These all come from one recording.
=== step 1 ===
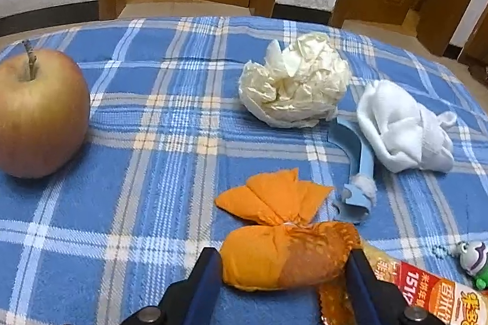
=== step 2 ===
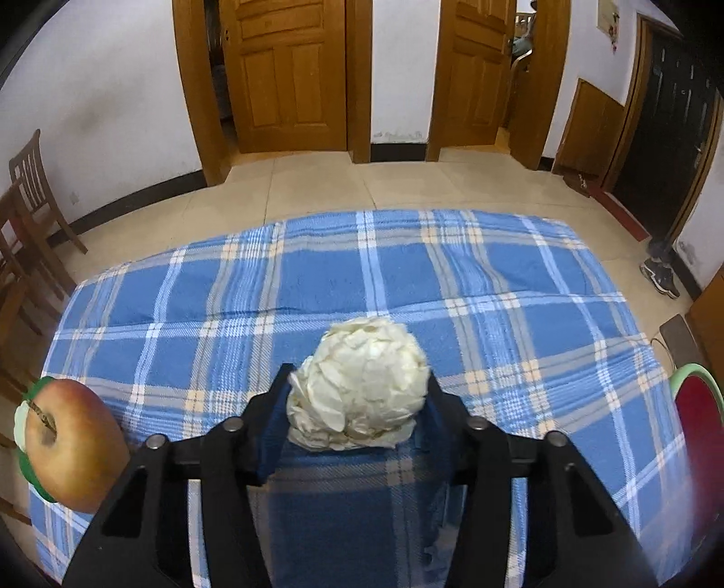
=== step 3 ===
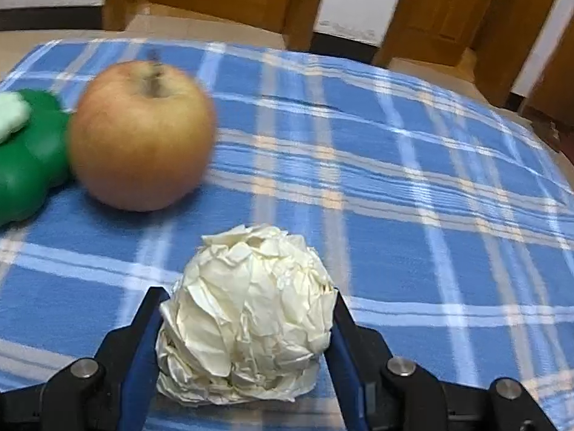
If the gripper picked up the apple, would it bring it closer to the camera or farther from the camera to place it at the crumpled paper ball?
closer

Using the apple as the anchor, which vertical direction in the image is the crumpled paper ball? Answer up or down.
down

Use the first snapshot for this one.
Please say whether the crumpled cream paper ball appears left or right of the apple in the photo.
right

